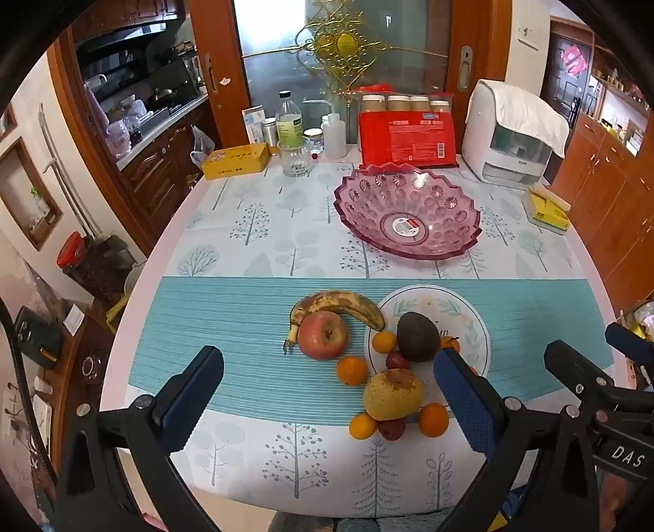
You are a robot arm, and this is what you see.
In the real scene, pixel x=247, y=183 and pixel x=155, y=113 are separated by 138.9cm, point to point.
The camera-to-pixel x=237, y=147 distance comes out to 65.7cm.
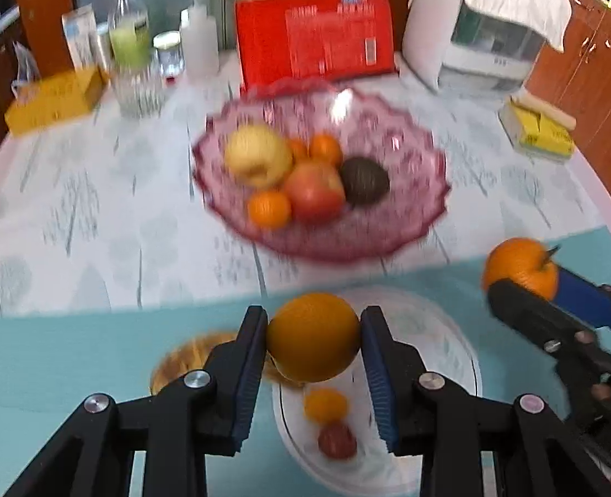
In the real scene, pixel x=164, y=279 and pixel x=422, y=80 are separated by 58.2cm, point to point.
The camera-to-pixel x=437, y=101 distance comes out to 54.5cm.
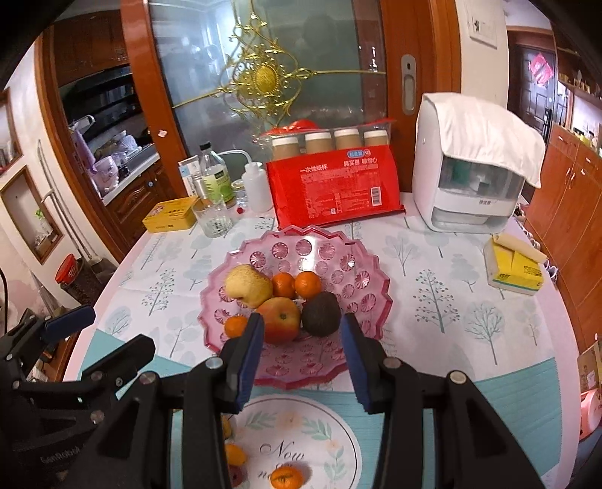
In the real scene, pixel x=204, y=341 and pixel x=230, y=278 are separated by 10.1cm, point to point.
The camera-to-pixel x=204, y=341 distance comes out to 27.3cm.
